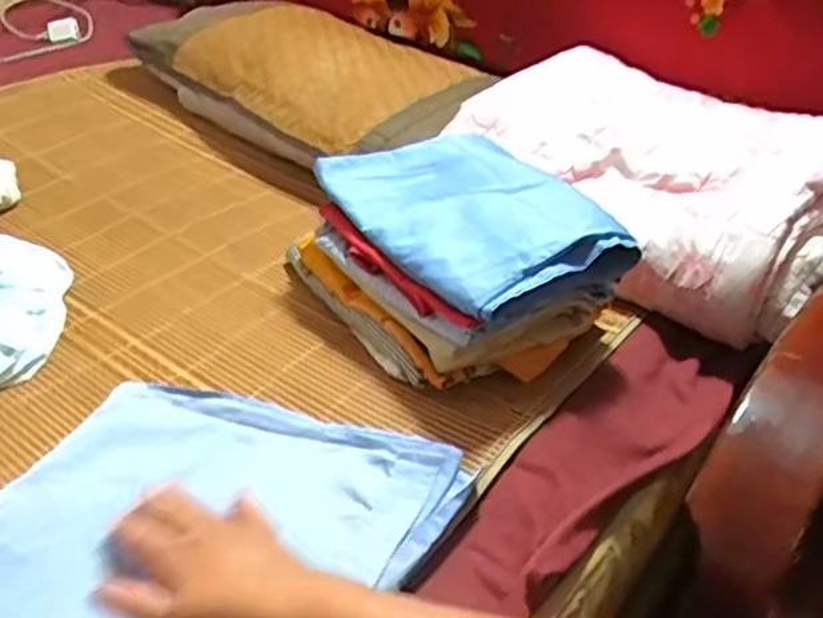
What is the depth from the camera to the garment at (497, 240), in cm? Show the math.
Opposite edges: (314, 168), (639, 259)
Actual size parallel to the image plane: about 31.8 cm
Size in pixels = sqrt((639 - 314)^2 + (259 - 168)^2) = 337 px
Focal length: about 780 px
Distance = focal length * actual size / size in pixels = 780 * 31.8 / 337 = 73.6 cm
